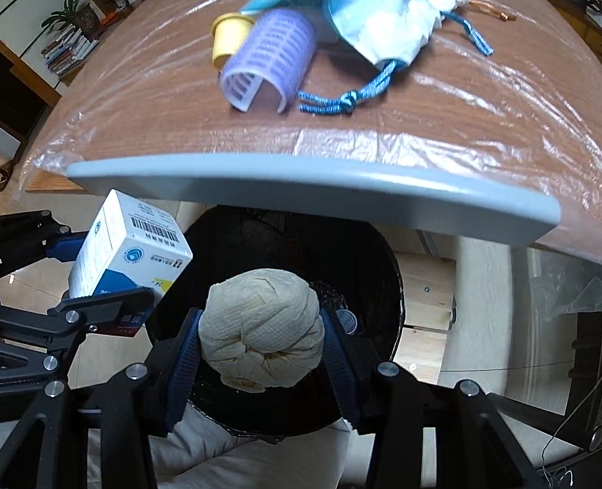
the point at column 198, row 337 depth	10.1cm
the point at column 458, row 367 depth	73.6cm
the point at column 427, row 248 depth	81.1cm
